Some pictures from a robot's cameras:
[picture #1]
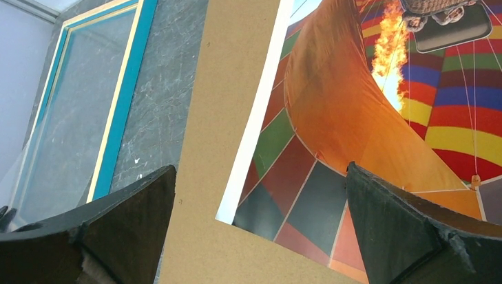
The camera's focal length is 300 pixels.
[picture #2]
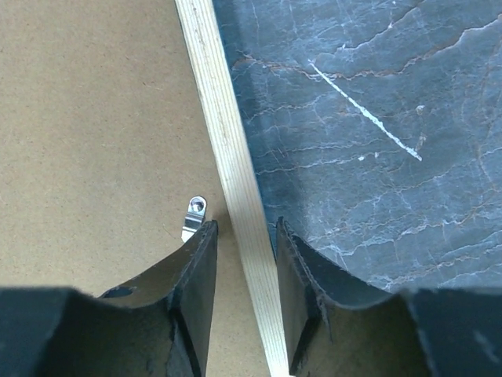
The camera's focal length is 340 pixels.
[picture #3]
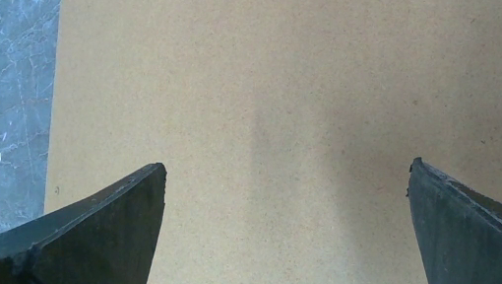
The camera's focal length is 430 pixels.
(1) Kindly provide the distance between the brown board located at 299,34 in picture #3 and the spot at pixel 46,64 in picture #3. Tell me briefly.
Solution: Somewhere around 218 millimeters.
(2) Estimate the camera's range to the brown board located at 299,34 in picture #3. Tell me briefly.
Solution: The brown board located at 299,34 in picture #3 sits about 209 millimeters away.
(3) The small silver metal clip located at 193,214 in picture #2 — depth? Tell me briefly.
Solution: Estimated at 158 millimeters.
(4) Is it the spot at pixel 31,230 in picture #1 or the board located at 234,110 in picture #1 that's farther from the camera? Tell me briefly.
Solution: It's the board located at 234,110 in picture #1.
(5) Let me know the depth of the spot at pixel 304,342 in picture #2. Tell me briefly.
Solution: About 89 millimeters from the camera.
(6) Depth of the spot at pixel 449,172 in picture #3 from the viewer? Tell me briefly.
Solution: The camera is 167 millimeters from the spot at pixel 449,172 in picture #3.
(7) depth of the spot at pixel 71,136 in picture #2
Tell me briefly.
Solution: Approximately 154 millimeters.
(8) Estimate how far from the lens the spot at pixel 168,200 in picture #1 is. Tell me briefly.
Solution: Maybe 140 millimeters.
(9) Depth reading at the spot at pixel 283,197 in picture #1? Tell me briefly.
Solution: Around 241 millimeters.
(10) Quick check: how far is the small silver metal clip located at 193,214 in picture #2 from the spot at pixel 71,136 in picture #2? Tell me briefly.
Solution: Around 66 millimeters.
